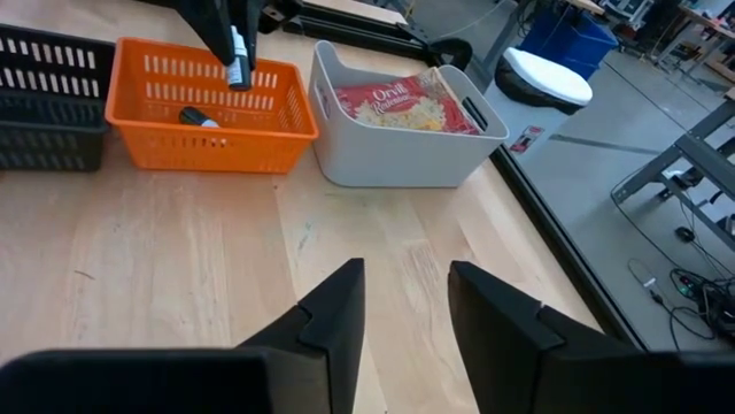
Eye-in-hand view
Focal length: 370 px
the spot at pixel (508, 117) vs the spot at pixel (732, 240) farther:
the spot at pixel (732, 240)
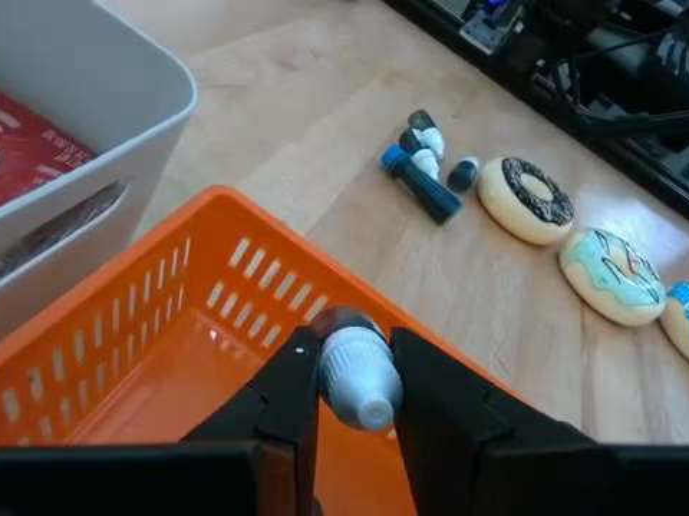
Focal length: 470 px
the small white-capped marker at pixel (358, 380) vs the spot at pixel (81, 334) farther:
the spot at pixel (81, 334)
